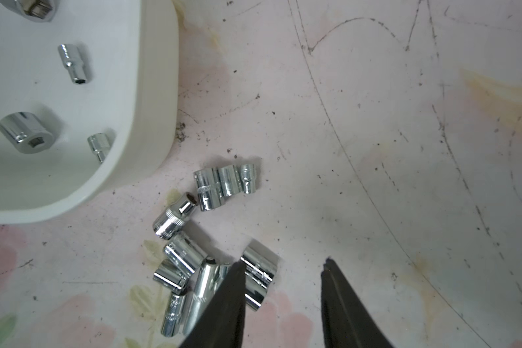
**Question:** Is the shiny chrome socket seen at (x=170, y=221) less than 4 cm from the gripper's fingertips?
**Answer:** no

